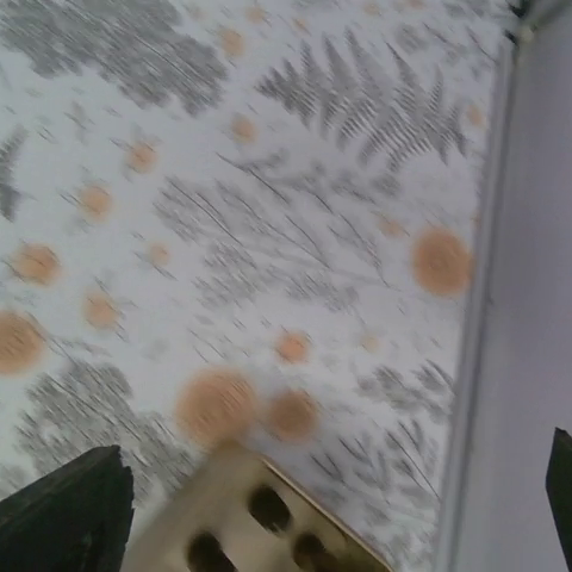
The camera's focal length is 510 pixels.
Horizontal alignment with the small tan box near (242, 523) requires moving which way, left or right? left
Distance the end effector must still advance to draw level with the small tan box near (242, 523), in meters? 0.114 m
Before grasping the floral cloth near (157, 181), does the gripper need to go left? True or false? true
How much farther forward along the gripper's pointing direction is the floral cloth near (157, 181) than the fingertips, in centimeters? 20.5 cm
